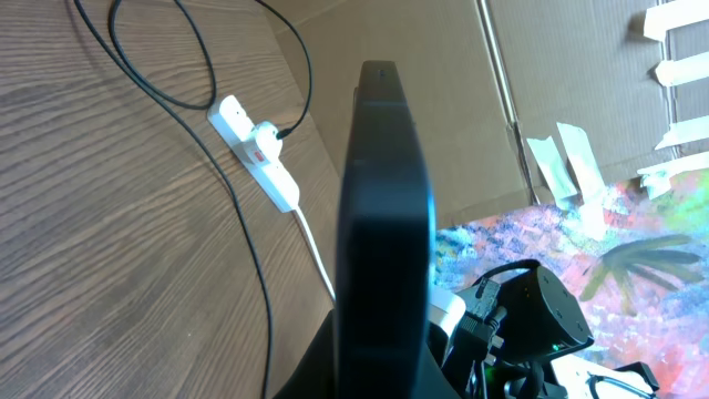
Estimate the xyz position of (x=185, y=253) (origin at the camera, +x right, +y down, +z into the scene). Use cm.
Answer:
(-18.7, 5.8, 39.4)

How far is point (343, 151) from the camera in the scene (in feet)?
2.975

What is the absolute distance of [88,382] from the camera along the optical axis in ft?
0.883

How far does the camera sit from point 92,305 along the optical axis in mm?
288

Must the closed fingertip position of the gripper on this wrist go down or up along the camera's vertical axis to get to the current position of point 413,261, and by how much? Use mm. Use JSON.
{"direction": "up", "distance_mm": 25}

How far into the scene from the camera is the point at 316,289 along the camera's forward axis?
2.112ft

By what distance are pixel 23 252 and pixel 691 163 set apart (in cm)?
110.6

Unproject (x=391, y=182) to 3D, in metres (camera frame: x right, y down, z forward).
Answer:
(0.005, -0.003, 0.053)

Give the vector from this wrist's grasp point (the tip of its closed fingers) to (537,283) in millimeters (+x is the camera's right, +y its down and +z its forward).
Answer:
(125, 23, 149)

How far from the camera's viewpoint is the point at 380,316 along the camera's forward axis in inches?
2.01

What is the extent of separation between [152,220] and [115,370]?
0.463ft

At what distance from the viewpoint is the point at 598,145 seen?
795 mm

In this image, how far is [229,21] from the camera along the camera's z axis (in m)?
0.640

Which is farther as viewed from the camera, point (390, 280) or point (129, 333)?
point (129, 333)

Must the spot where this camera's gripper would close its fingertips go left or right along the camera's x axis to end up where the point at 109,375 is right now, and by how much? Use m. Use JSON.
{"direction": "left", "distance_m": 0.195}

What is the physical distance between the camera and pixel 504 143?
2.718ft

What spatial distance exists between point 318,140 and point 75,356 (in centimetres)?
67.7

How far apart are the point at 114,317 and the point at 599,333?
46.11 inches

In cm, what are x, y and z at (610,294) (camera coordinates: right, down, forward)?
(68.4, 25.2, 95.5)

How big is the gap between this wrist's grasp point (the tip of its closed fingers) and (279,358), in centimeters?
44.6

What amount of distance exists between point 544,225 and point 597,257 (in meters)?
0.168

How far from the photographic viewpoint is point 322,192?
0.804 m

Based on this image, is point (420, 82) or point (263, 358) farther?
point (420, 82)

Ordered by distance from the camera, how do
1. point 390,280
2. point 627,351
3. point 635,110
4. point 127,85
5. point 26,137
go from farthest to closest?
point 627,351 > point 635,110 > point 127,85 > point 26,137 > point 390,280

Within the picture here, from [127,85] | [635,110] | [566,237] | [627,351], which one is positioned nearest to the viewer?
[127,85]

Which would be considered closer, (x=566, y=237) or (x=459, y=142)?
(x=459, y=142)

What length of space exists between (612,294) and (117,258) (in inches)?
44.05
